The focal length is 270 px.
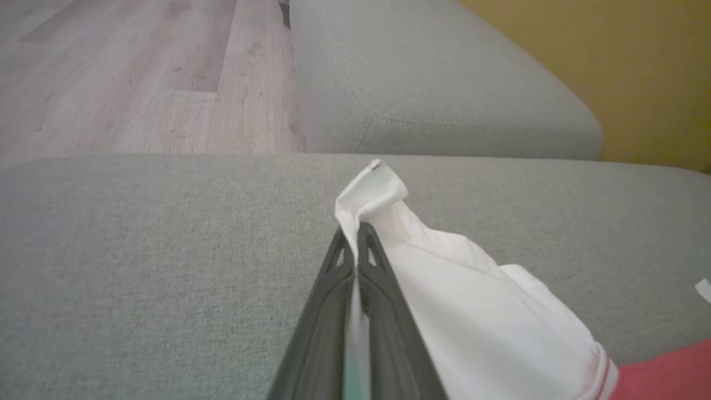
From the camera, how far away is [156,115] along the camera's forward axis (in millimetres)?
779

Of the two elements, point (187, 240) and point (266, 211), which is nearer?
point (187, 240)

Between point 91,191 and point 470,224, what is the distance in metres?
0.296

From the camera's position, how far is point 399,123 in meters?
0.398

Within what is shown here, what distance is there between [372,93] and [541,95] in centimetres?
34.6

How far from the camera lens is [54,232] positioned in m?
0.167

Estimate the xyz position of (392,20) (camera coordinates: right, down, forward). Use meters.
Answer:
(0.082, -0.420, 0.584)

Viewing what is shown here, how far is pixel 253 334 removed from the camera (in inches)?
5.76

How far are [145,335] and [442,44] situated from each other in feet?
2.090

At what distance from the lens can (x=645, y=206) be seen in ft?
0.988

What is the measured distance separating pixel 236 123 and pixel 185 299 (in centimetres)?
79.6

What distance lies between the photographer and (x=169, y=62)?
96.0 centimetres

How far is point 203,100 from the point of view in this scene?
0.860m

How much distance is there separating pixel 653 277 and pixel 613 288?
59 mm

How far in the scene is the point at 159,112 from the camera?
0.789 m

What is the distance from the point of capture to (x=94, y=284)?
150 millimetres

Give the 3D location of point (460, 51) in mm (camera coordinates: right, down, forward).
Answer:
(209, -322, 535)

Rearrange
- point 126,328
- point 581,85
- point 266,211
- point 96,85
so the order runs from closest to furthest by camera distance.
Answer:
point 126,328 → point 266,211 → point 581,85 → point 96,85

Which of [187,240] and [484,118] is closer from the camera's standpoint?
[187,240]

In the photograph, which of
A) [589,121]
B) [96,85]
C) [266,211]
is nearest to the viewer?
[266,211]

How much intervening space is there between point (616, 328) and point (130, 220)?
1.143 ft

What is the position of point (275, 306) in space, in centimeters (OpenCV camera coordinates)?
(-4.7, 5.5, 15.8)

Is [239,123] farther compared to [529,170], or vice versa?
[239,123]
